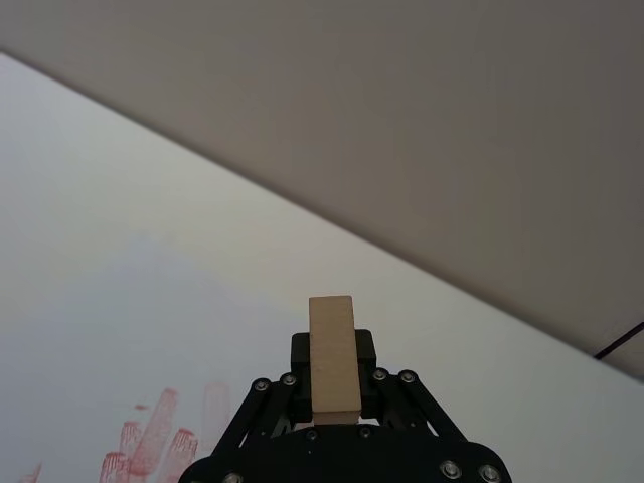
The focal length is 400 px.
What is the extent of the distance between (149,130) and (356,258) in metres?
0.244

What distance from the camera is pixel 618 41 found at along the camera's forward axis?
18.8cm

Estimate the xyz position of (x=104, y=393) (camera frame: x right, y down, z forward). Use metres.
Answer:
(-0.121, 0.086, 0.222)

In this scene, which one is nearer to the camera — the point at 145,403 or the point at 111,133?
the point at 145,403

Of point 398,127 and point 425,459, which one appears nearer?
point 425,459

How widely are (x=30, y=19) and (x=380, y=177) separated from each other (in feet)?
1.242

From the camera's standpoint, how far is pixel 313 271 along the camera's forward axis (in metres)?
0.309

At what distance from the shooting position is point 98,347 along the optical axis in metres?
0.238

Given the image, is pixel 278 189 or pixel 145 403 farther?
pixel 278 189

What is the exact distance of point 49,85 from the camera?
404 mm

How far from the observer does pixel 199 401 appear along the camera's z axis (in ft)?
0.753

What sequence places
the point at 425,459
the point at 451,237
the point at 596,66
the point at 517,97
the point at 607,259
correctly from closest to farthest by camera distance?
the point at 425,459 → the point at 596,66 → the point at 517,97 → the point at 607,259 → the point at 451,237

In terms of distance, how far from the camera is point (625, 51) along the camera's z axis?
188mm

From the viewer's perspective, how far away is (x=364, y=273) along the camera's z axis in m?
0.318

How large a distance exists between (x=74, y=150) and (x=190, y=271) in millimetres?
173

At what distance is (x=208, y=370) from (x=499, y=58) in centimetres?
24.6

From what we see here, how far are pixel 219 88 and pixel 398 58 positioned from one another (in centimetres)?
15.3

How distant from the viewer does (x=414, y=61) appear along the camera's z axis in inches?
9.35

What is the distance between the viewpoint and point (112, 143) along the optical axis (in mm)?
365

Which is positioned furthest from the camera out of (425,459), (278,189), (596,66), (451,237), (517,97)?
(278,189)

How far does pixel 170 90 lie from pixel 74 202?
127 millimetres

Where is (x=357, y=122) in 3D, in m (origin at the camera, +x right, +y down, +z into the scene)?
(0.027, -0.084, 0.280)

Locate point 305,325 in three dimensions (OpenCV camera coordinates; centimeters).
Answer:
(-0.9, 5.8, 27.6)
